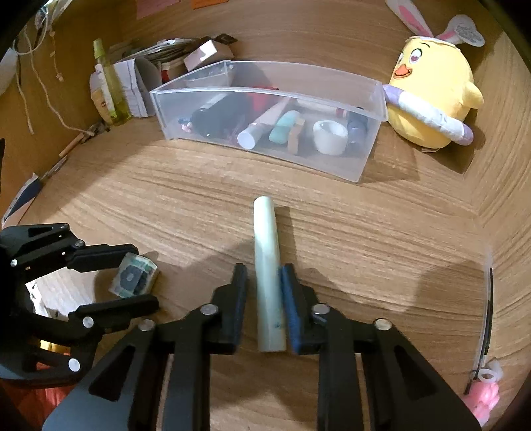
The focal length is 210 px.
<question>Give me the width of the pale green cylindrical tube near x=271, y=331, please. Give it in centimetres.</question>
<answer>about 1.4 centimetres</answer>
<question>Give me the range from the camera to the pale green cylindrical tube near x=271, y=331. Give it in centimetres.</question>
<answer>about 9.8 centimetres</answer>
